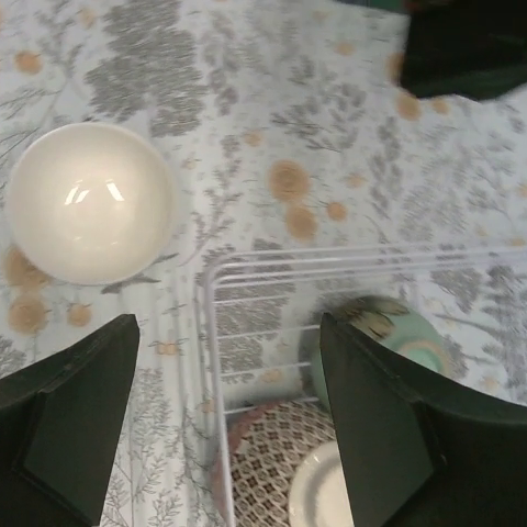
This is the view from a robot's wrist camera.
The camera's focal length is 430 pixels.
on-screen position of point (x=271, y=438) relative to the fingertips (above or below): below
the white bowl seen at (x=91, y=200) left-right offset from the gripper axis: left by 4.4 in
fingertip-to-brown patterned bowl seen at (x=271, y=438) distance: 7.5 in
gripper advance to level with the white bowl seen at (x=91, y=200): 7.2 in
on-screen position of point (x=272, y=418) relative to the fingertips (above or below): below
